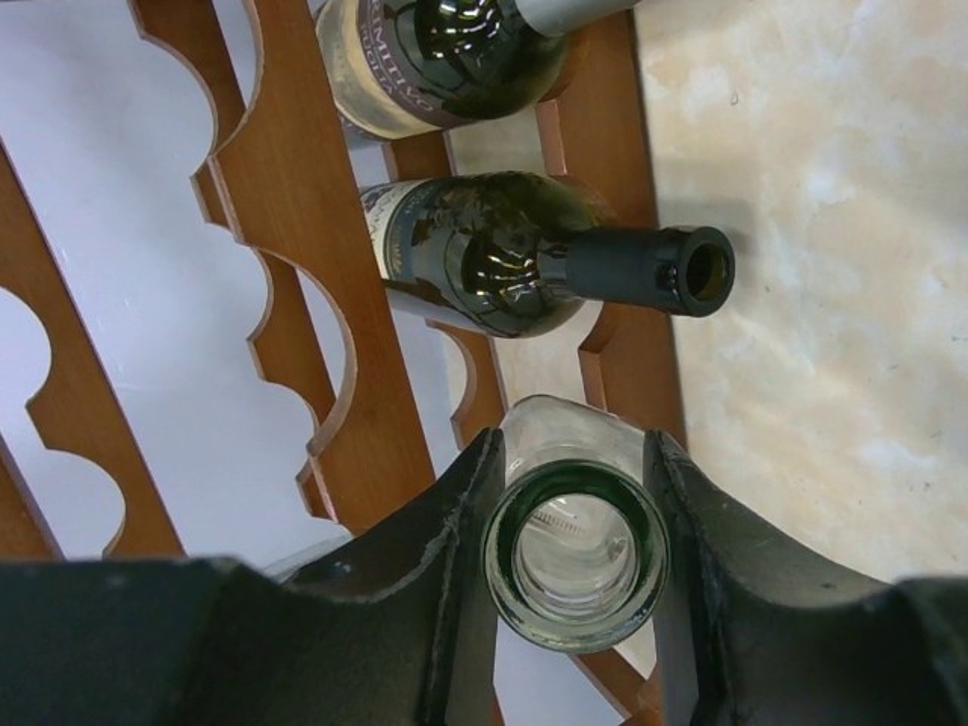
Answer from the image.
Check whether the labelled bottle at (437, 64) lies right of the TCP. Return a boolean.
False
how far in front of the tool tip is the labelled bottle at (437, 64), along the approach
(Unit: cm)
16.9 centimetres
